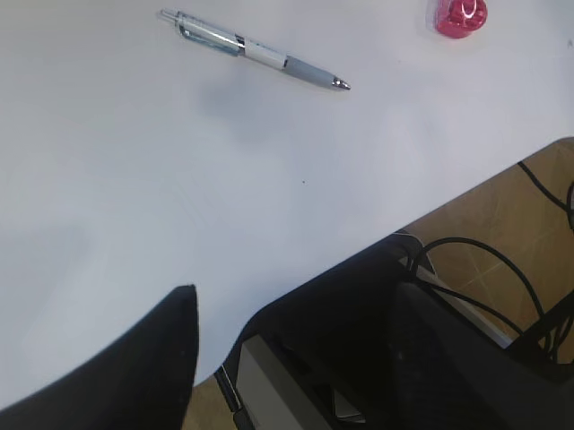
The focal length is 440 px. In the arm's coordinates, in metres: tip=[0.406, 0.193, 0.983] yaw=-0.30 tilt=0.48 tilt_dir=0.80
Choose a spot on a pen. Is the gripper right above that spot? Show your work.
Pen: at (195, 30)
Where the gripper would land: (226, 258)
Offset right in the image ≈ -0.026 m
Offset up in the image ≈ 0.165 m
Image right, in the arm's axes = (cos(yaw), sin(yaw)) = (cos(-0.30), sin(-0.30)) = (0.955, -0.296)
Image up, in the arm's axes = (-sin(yaw), cos(yaw)) = (0.296, 0.955)
Move = offset right * image right + offset up * image up = -0.026 * (0.955, -0.296) + 0.165 * (0.296, 0.955) = (0.024, 0.165) m
Target = tip + move = (0.406, 0.193) + (0.024, 0.165) = (0.430, 0.358) m
Distance to move = sqrt(0.024^2 + 0.165^2) = 0.167 m
Lined up (within 0.02 m)? 0.167 >= 0.02, so no
